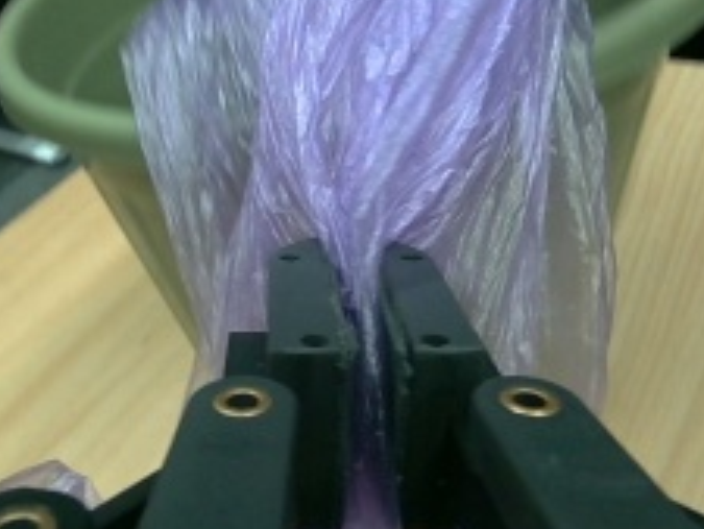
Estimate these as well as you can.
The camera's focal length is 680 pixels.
Along the viewing direction, how far away is pixel <442, 86>? [m] Answer in a sentence.
Relative to the camera, pixel <442, 86> sits at a depth of 0.118 m.
I want to know how far pixel <668, 289> is from the camera. [m] Answer in a sentence.
In camera coordinates, pixel <668, 289> has a depth of 0.353 m.
In this picture, how far from the camera is pixel <283, 161>? [m] Answer in a sentence.
The scene depth at pixel <283, 161> is 0.111 m.
does pixel <489, 183> sit further than 0.2 m away from the lens
(Y/N)
N
Could you estimate how far pixel <448, 161> is from the camera? [m] Answer in a sentence.
Pixel <448, 161> lies at roughly 0.110 m from the camera.
How far do you reckon pixel <10, 449> is from pixel <283, 161>? [m] Answer in a sentence.
As the crow flies, pixel <10, 449> to pixel <283, 161> is 0.295 m.
In terms of distance from the camera, does pixel <10, 449> exceed pixel <7, 195>? (Y/N)
N
